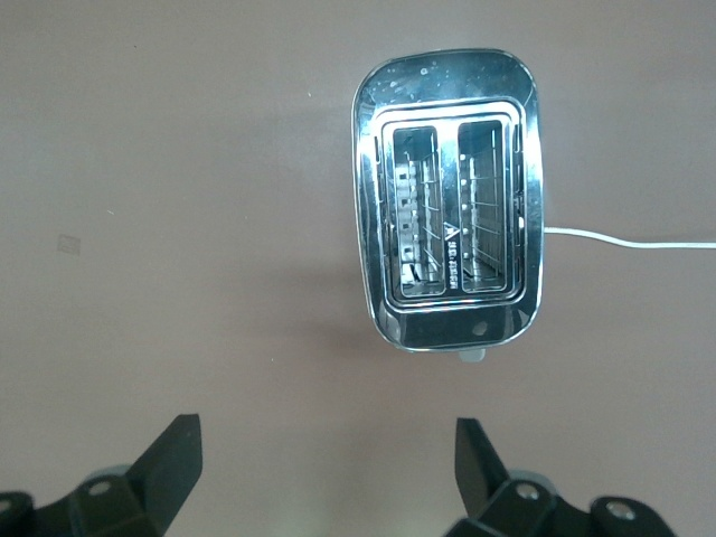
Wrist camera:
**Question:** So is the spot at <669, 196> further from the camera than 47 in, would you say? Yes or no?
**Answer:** No.

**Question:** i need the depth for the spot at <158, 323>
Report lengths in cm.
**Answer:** About 57.4 cm from the camera.

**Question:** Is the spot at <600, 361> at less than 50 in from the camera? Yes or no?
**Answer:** Yes.

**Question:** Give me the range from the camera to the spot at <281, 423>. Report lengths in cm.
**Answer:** It's 59.8 cm away.

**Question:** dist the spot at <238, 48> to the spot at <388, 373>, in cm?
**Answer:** Somewhere around 44.7 cm.

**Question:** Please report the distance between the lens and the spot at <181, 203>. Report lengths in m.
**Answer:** That's 0.545 m.

